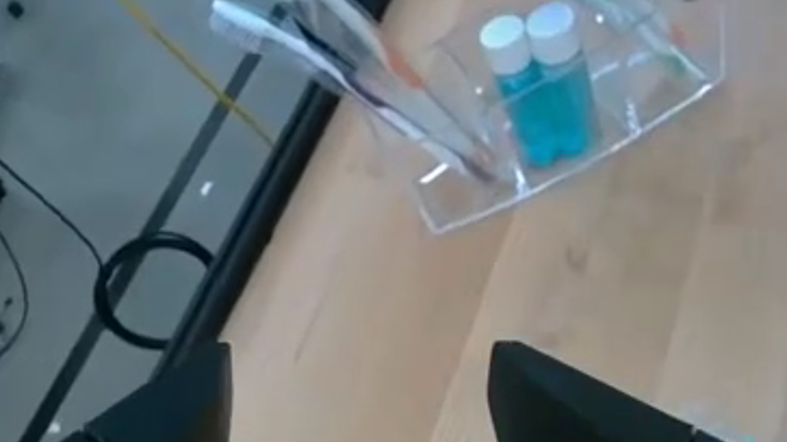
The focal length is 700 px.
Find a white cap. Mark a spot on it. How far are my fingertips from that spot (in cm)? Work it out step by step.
Where the fingertips would meet: at (356, 365), depth ~ 11.0 cm
White cap: at (553, 37), depth ~ 34.0 cm
Ahead = object depth - fingertip depth = 34.0 - 11.0 = 23.0 cm
Right of the fingertips ~ 11.7 cm
Down from the fingertips ~ -11.9 cm
Distance = sqrt(ahead**2 + right**2 + down**2) = sqrt(23.0**2 + 11.7**2 + (-11.9)**2) = 28.4 cm
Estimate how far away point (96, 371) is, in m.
1.731
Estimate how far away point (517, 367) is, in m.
0.096
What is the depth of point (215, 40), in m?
2.361
